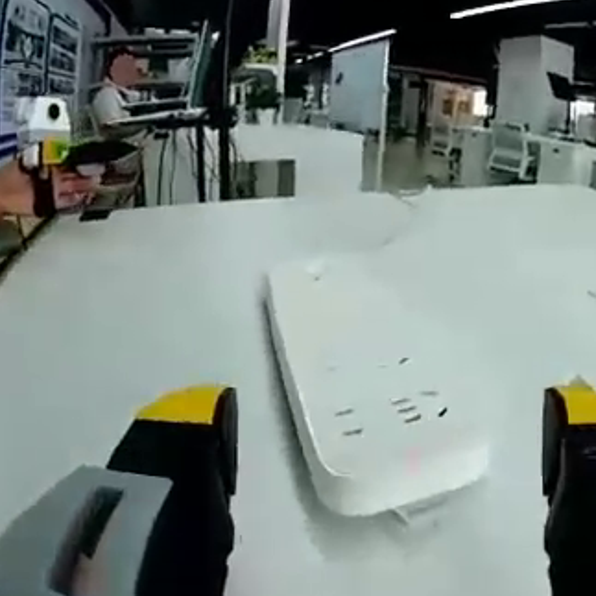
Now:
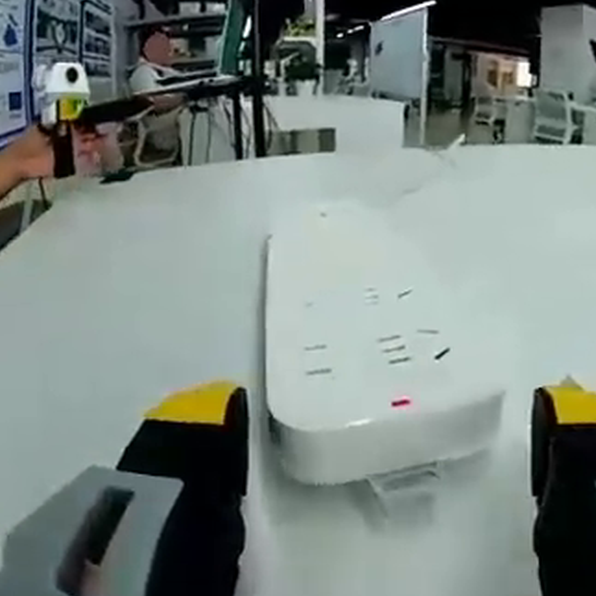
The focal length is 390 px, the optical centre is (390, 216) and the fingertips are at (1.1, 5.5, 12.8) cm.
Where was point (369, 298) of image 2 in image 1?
[380, 366]
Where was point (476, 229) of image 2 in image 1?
[449, 282]
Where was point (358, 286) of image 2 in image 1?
[367, 351]
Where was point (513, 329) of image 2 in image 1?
[490, 378]
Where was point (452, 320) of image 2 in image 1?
[447, 381]
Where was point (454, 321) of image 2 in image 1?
[448, 382]
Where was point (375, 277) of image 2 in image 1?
[377, 344]
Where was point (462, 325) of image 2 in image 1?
[455, 385]
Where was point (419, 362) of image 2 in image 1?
[427, 419]
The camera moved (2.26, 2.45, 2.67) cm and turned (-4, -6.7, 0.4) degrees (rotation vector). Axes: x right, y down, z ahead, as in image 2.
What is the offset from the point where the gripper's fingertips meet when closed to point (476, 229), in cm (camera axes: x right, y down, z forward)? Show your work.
Match in image 1: (449, 282)
Lens distortion: small
With the camera's turn undone = (449, 282) rotated by (4, 6.7, -0.4) degrees = (496, 255)
Shift in y = 255 - 229 = 26 px
Pixels from centre = 255 - 216 = 39 px
Depth = (focal length × move down - pixels from centre × move ahead) / shift = (390 × 2.45 - 39 × 2.67) / 26 = (955.5 - 104.13) / 26 = 851.37 / 26 = 32.7 cm
Right of the camera ≈ 7.4 cm
Down from the camera ≈ 1.1 cm
From the fingertips = (right, down, depth) - fingertips = (7.4, 1.1, 32.7) - (1.1, 5.5, 12.8) = (6.3, -4.4, 19.9) cm
If I closed now, would that point be between the fingertips? no
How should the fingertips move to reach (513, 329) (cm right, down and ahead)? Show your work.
Match in image 1: (490, 378)
Lens distortion: large, but it mostly cancels out here
With the camera's turn undone = (490, 378) rotated by (4, 6.7, -0.4) degrees = (538, 351)
Shift in x = 538 - 513 = 25 px
Pixels from centre = 538 - 390 = 148 px
Depth = (focal length × move right - pixels from centre × move ahead) / shift = (390 × 2.26 - 148 × 2.67) / 25 = (881.4 - 395.16) / 25 = 486.24 / 25 = 19.4 cm
Right of the camera ≈ 6.5 cm
Down from the camera ≈ 6.0 cm
From the fingertips = (right, down, depth) - fingertips = (6.5, 6.0, 19.4) - (1.1, 5.5, 12.8) = (5.4, 0.5, 6.6) cm
If I closed now, would that point be between the fingertips? no
